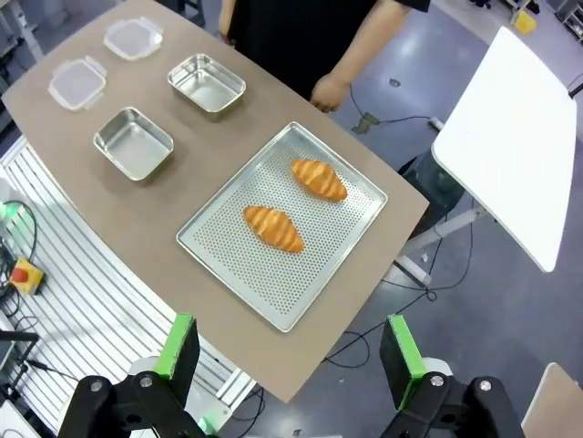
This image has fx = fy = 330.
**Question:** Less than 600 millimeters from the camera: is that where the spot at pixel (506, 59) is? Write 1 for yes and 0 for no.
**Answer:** 0

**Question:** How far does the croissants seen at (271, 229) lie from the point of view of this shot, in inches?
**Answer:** It's roughly 26.3 inches from the lens.

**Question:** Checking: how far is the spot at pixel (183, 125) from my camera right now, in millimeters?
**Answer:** The spot at pixel (183, 125) sits about 754 millimeters away.

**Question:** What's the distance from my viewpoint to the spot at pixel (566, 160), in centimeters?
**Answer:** I'd say 102.5 centimeters.

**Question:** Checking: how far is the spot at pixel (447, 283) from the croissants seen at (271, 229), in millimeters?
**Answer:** I'd say 1438 millimeters.

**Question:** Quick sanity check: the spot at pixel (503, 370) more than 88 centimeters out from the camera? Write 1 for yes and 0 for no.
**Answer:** 1

